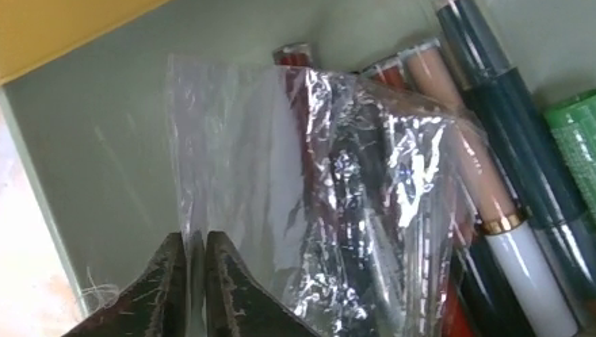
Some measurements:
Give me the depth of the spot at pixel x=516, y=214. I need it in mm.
195
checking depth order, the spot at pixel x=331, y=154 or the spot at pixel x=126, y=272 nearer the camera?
spot at pixel x=126, y=272
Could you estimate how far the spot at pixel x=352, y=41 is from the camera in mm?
200
